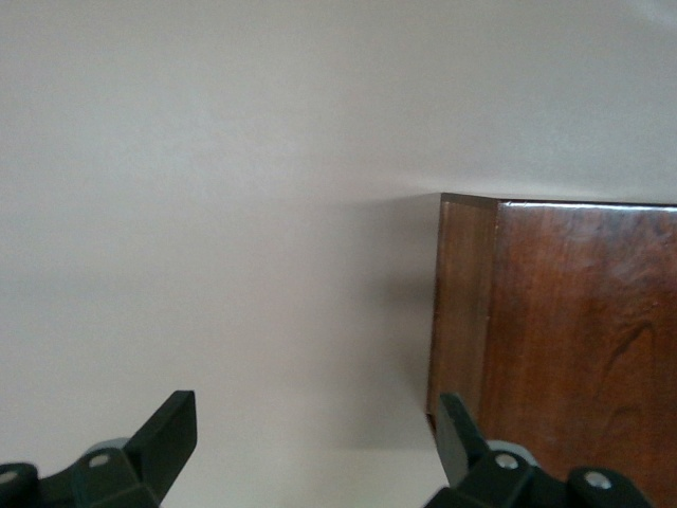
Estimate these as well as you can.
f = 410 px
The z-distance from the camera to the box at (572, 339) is 15.6 inches.
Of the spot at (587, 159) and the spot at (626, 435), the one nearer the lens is the spot at (626, 435).
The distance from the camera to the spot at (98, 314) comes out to 23.8 inches.
